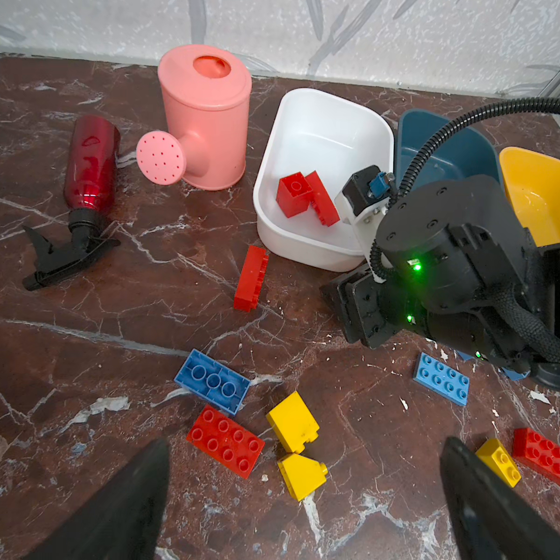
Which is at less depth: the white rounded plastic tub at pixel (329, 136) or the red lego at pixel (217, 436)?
the red lego
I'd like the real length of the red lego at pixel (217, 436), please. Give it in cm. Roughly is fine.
6 centimeters
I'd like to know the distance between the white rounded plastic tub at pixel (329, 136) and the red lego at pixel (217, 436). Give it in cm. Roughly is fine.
42 centimeters
